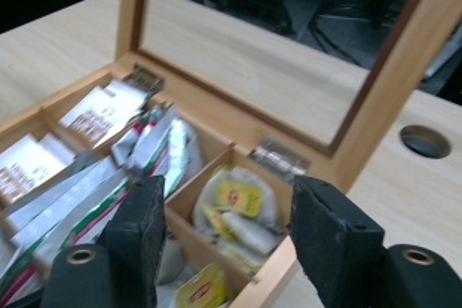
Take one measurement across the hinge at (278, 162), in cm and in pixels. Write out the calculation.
Physical size ≈ 1.8 cm
Edges: (273, 171), (287, 149)
Apparent size = √((287 − 273)² + (171 − 149)²) = 26 px
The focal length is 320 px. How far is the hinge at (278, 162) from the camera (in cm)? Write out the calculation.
Depth = focal length × physical size ÷ apparent size = 320 × 1.8 ÷ 26 = 22.2 cm
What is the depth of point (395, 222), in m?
0.273
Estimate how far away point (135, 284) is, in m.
0.073
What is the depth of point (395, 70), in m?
0.164
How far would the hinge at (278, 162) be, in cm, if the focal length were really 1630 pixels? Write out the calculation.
Depth = focal length × physical size ÷ apparent size = 1630 × 1.8 ÷ 26 = 112.8 cm
